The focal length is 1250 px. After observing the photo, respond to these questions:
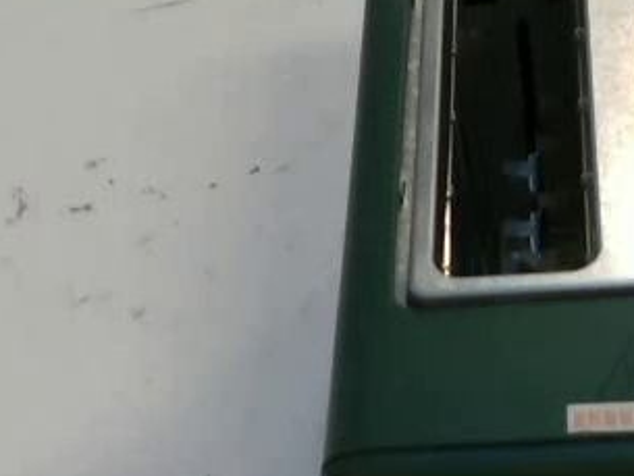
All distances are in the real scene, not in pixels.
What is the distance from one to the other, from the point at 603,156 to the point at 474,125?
11.4cm

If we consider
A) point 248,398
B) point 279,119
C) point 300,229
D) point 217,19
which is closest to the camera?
point 248,398

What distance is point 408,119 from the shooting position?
300mm

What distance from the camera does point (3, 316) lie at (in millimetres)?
501

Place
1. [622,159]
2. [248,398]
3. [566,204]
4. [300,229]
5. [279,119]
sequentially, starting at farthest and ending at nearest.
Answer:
[279,119], [300,229], [248,398], [566,204], [622,159]

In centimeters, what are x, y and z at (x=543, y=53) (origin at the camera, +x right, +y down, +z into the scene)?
(6.8, -5.6, 37.8)

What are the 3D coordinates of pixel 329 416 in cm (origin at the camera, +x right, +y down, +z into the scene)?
(0.2, 3.6, 25.5)

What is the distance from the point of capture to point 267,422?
0.44m

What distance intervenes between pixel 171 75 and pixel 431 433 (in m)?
0.36

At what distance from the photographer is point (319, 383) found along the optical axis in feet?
1.47

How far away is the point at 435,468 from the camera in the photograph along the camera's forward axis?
0.24 metres

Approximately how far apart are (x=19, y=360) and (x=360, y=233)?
9.57 inches

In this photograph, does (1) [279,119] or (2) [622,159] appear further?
(1) [279,119]

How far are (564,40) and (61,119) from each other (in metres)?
0.27

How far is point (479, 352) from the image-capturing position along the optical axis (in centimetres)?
24.8

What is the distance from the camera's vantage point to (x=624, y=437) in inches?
9.03

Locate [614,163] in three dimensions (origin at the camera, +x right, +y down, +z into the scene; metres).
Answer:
(0.065, -0.017, 0.273)

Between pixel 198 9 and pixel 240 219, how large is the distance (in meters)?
0.13

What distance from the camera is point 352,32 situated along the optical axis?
0.56 metres

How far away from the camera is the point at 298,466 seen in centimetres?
42.7

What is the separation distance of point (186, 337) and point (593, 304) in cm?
24.9

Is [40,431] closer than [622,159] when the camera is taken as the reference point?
No

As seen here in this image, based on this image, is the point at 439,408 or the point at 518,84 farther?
the point at 518,84
